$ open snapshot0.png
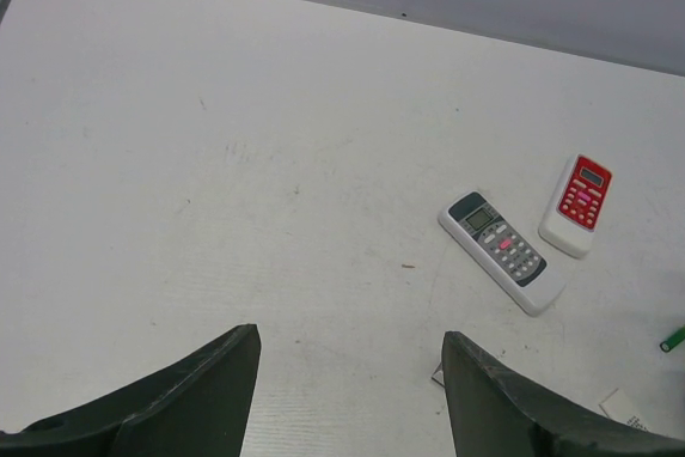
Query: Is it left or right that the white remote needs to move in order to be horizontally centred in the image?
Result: left
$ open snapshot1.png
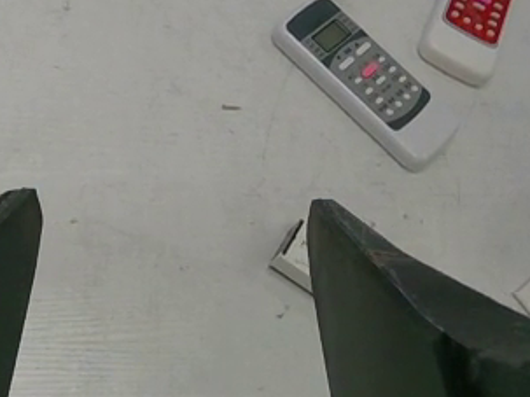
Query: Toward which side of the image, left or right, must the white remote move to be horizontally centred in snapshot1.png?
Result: left
